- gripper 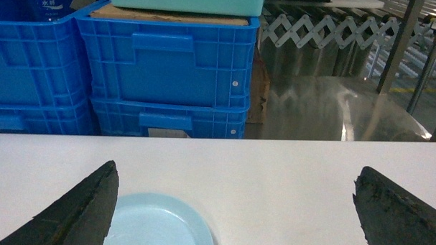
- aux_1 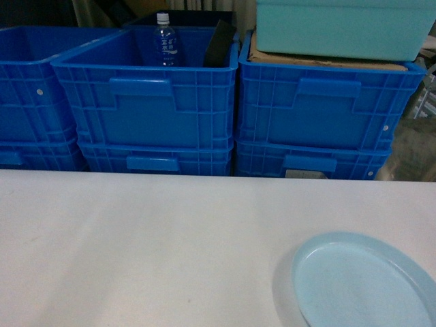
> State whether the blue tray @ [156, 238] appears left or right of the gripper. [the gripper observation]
left
